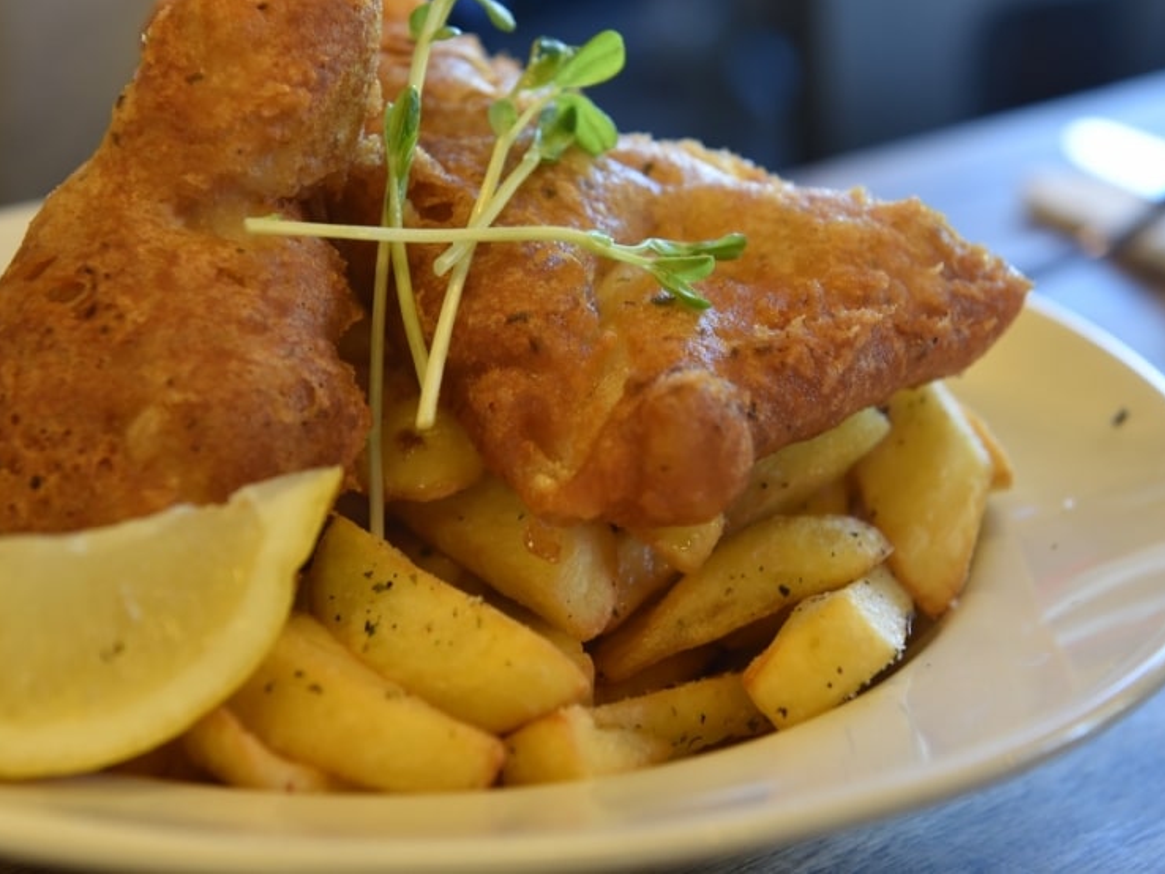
Prompt: Please tell me the depth of the battered fish fillet at pixel (x=176, y=264) as seen from the camera. Measure in inches.
Response: 15.2

Prompt: dist the surface at (x=889, y=224) to the battered fish fillet at pixel (x=176, y=264)? Measure in inches.
Response: 5.5

Prompt: Find the depth of the thick cut chip at pixel (x=747, y=586). Measure in inches.
Response: 16.2

